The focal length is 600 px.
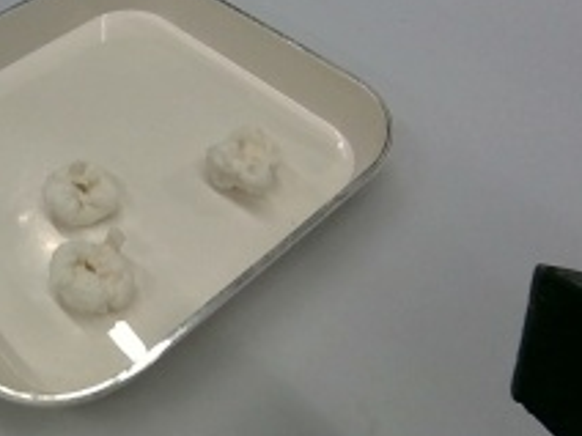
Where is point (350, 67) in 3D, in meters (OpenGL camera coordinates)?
(0.021, 0.058, -0.241)

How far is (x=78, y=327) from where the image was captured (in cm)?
15.8

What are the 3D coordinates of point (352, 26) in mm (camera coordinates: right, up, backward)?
(24, 79, -257)

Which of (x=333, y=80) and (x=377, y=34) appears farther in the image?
(x=377, y=34)

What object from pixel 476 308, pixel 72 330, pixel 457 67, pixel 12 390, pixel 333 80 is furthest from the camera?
pixel 457 67

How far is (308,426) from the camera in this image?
15.2cm

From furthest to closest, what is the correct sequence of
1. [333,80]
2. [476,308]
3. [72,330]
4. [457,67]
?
[457,67] > [333,80] > [476,308] > [72,330]

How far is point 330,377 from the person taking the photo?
162 mm

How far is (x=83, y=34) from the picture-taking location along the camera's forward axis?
24.1cm

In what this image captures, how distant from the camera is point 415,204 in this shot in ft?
0.662

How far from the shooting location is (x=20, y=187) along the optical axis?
187 mm

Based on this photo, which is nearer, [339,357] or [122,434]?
[122,434]

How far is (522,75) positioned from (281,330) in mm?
145

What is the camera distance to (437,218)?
0.652 ft

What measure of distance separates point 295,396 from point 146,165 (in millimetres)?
91

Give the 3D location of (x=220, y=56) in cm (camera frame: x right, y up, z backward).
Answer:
(-2.8, 6.3, -23.6)

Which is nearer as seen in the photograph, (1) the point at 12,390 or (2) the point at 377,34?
(1) the point at 12,390

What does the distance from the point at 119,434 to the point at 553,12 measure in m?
0.241

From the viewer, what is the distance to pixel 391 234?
0.193 meters

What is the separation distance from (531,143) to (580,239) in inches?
1.61

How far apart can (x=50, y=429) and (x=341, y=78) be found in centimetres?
14.4

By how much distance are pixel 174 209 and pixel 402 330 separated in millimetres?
77

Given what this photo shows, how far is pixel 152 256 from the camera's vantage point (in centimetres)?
17.6
